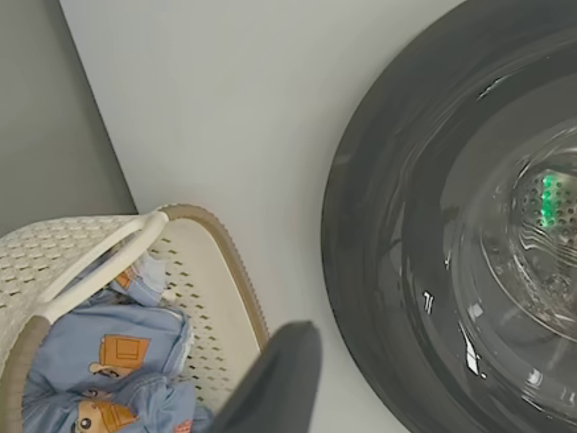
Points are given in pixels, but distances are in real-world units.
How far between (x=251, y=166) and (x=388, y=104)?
15.6 centimetres

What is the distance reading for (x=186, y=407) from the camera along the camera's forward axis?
588 millimetres

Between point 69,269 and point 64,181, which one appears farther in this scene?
point 64,181

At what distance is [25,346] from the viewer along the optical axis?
0.40 metres

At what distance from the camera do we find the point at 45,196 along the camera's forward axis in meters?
0.58

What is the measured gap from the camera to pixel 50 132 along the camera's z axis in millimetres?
585

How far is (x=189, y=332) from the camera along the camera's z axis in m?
0.61

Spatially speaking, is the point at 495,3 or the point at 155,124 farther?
the point at 155,124

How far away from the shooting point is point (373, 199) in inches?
18.73

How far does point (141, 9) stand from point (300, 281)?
9.78 inches

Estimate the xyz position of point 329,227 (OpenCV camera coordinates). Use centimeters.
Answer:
(3.0, 0.9, 50.2)

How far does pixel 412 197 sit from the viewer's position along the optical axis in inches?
18.44

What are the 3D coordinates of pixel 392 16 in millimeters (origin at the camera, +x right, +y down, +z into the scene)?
(66, -131, 426)

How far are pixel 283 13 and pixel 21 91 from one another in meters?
0.22

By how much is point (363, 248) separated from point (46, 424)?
0.26 m

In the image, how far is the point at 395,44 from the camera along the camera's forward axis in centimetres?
43.5
